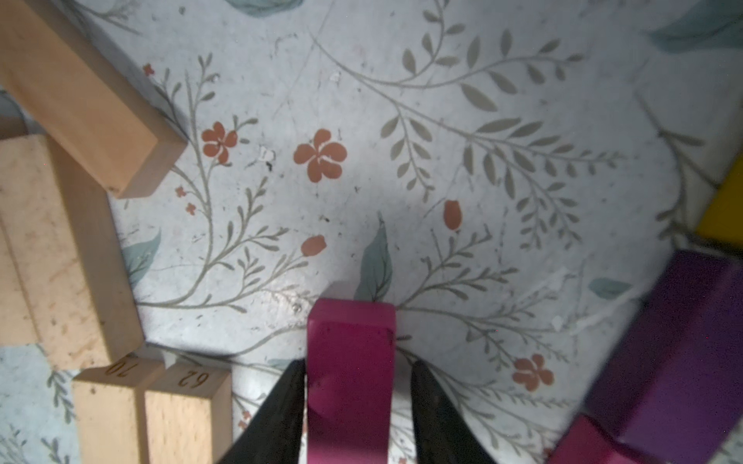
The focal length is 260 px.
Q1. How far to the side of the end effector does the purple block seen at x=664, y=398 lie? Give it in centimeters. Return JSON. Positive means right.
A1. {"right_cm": 9.0}

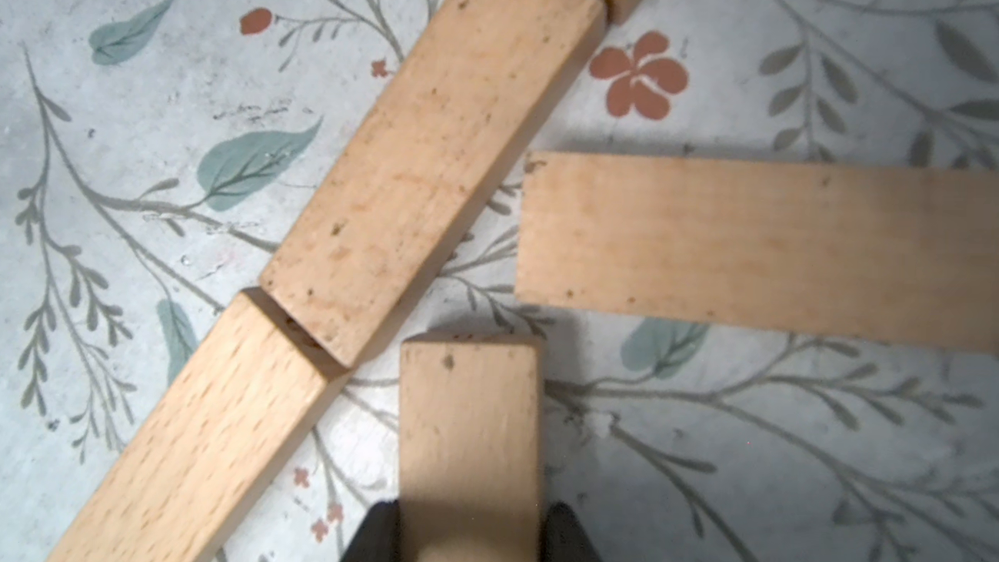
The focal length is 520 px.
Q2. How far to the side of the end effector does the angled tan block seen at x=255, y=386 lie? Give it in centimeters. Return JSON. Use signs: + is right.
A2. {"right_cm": -4.2}

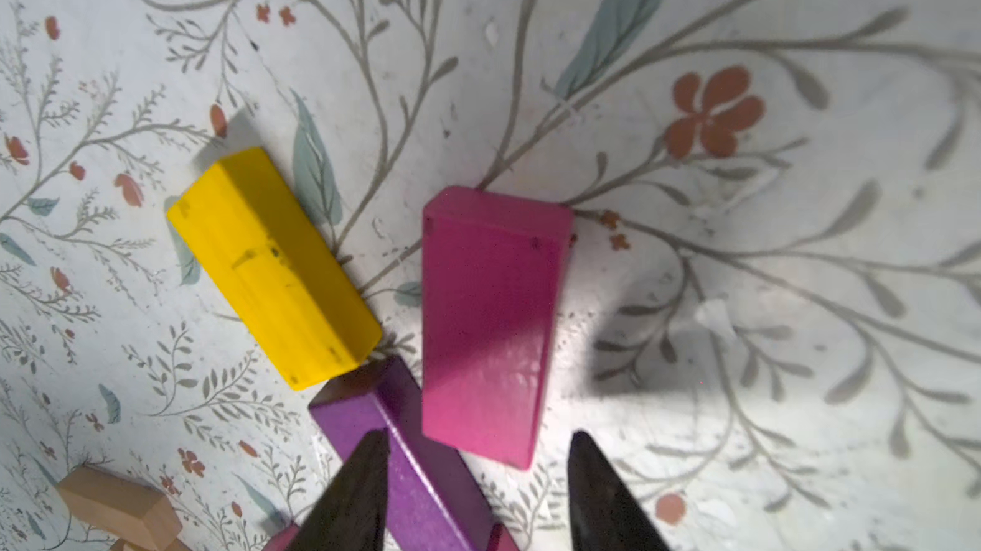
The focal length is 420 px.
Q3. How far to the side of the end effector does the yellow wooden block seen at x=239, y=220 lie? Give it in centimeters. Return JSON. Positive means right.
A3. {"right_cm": -6.0}

